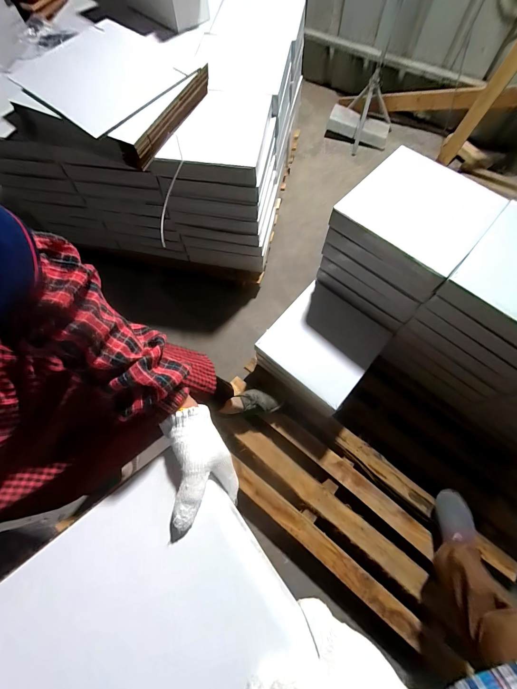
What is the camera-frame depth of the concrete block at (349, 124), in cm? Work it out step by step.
Opposite edges: (329, 117), (387, 136)
Real span across the line of sight ≈ 31.7 cm
Span in pixels = √((387 − 329)² + (136 − 117)²) = 61 px
Focal length ≈ 290 px
Distance from the camera = focal length × real span / span in pixels = 290 × 31.7 / 61 = 150.7 cm
